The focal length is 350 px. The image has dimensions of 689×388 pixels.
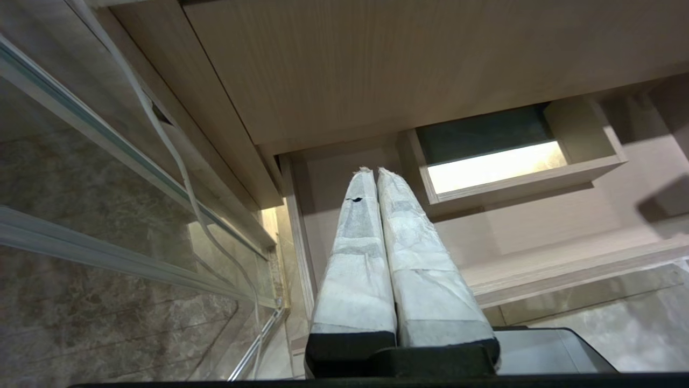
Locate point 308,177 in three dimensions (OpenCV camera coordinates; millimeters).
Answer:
(-80, -47, 782)

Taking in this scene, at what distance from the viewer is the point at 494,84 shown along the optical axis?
1.829 feet

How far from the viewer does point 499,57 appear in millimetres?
489

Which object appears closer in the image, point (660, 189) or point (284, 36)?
point (284, 36)

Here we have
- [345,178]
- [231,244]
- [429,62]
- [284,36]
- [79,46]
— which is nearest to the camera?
[79,46]

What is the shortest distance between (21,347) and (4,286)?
0.176 m

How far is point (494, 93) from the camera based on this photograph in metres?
0.585

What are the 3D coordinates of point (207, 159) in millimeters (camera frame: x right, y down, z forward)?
(-189, -55, 481)

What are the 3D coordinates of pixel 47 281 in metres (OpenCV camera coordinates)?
(-0.801, 0.222, 0.932)

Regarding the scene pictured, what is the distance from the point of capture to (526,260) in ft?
2.415

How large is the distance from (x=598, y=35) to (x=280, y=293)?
2.701ft

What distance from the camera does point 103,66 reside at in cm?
28.9

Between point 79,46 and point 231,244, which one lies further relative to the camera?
point 231,244

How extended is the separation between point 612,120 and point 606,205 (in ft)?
0.750

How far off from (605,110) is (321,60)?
0.809 metres

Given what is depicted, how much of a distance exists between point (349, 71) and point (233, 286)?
397 millimetres

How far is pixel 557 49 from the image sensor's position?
50.4 centimetres

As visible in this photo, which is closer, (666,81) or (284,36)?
(284,36)

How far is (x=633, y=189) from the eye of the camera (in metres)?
0.790

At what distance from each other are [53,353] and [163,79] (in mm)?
892

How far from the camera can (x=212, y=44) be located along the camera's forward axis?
0.353 meters

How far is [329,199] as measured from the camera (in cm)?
76.4

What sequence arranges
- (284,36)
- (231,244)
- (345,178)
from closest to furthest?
(284,36)
(231,244)
(345,178)
